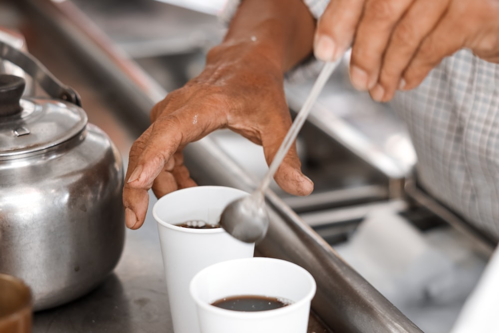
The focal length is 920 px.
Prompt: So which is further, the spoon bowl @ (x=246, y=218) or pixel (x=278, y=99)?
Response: Pixel (x=278, y=99) sits farther back.

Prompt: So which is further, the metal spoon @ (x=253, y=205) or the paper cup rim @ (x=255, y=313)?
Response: The metal spoon sits farther back.

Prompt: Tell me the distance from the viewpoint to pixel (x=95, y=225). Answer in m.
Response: That's 0.65 m.

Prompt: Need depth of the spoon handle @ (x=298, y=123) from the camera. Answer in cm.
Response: Its depth is about 59 cm.

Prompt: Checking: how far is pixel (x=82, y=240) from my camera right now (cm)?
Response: Its depth is about 64 cm.

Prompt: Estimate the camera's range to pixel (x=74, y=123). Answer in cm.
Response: Around 65 cm.

